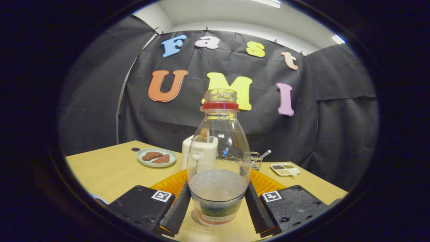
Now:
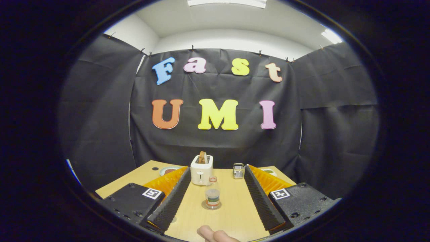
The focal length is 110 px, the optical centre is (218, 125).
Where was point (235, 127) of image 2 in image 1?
[248, 107]
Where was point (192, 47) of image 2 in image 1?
[206, 28]
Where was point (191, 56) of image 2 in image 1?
[204, 35]
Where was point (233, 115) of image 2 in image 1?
[246, 93]
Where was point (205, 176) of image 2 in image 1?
[204, 161]
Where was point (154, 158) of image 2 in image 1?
[140, 138]
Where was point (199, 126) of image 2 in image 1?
[203, 101]
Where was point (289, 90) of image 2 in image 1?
[305, 80]
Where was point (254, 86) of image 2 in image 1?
[270, 69]
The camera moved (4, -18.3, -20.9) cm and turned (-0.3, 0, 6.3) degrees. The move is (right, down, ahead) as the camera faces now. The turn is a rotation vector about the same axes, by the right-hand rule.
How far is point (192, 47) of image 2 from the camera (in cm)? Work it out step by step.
Same point in image 1: (206, 28)
Lens distortion: too large to triangulate
Depth ≈ 95.0 cm
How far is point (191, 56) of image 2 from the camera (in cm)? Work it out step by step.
Same point in image 1: (204, 35)
Lens distortion: too large to triangulate
Depth ≈ 94.4 cm
